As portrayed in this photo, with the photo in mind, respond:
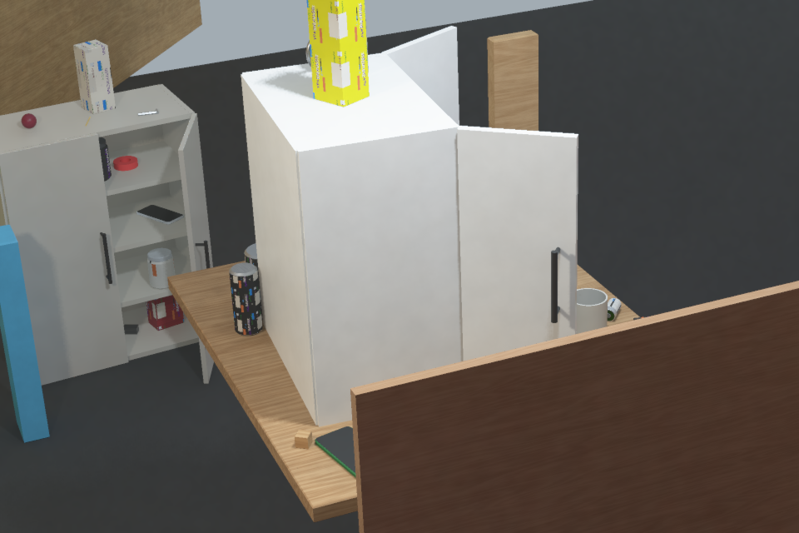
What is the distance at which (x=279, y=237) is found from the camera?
2.76 m

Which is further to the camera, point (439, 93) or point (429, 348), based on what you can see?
point (439, 93)

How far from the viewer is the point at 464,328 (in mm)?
2719

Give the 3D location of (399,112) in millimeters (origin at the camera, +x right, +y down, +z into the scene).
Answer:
(-1, -255, 2634)

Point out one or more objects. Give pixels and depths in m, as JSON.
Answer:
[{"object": "block", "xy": [303, 439], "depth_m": 2.651}, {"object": "battery", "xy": [612, 308], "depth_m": 3.011}]

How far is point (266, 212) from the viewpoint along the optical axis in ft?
9.28

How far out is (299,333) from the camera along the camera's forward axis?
2.73m

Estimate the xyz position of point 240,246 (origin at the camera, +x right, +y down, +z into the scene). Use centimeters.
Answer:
(-54.7, -7.0, 546.4)

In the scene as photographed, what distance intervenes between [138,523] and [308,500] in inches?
62.81

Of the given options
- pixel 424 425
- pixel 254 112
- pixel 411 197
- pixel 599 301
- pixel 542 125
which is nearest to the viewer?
pixel 424 425

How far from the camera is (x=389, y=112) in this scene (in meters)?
2.64

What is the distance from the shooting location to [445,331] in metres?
2.72

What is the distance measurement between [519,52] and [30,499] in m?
1.72

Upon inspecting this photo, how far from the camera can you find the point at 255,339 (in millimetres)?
3011

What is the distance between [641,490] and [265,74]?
1.02 meters

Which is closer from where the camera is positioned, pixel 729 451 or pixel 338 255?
pixel 729 451

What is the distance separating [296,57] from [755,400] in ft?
16.75

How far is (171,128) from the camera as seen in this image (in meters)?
4.75
